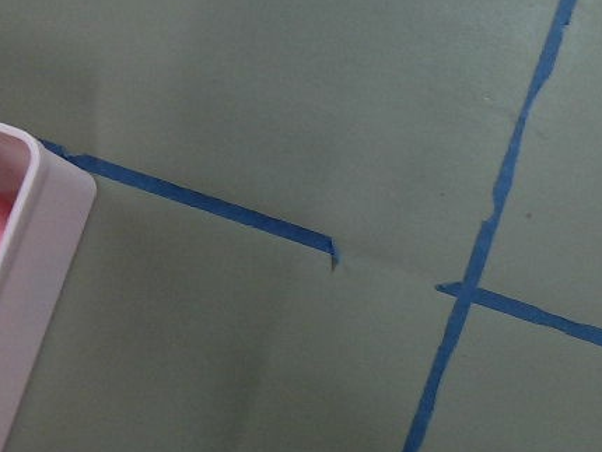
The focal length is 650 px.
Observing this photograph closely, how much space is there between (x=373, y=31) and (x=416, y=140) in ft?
0.245

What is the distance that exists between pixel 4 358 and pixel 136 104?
171mm

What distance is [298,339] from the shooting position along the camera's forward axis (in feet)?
1.315

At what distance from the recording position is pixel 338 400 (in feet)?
1.302

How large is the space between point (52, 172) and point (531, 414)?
30.6cm

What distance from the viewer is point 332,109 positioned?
16.04 inches

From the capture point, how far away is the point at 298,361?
0.400 m

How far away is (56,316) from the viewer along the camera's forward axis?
0.412m

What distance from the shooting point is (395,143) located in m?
0.403

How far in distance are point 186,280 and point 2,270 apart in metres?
0.117

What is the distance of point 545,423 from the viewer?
0.387 metres

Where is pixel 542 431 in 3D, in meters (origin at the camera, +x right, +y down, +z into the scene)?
(0.147, 0.125, 0.386)

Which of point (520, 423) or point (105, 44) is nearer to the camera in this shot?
point (520, 423)

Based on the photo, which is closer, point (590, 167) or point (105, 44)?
point (590, 167)

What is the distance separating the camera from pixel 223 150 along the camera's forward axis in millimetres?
411

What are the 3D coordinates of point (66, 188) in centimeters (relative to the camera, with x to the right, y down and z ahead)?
(-12.9, -2.1, 36.2)

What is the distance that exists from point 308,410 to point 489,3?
278 millimetres

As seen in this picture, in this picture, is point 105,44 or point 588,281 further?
point 105,44

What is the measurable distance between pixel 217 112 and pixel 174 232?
0.081 metres

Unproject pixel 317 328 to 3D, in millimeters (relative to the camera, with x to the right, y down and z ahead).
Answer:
(10, 63, 400)

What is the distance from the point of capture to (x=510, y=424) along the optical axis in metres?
0.388
